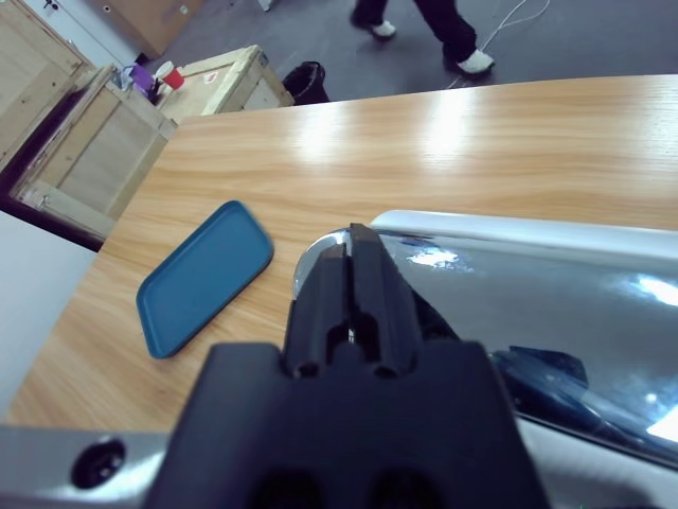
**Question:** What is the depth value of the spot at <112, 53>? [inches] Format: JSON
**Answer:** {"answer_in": 122.6}

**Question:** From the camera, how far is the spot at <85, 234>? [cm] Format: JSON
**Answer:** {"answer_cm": 79.6}

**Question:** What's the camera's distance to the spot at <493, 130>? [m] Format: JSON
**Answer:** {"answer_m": 0.359}

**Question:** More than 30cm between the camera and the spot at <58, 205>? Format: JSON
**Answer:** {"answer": true}

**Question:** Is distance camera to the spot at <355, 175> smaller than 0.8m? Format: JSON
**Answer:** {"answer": true}

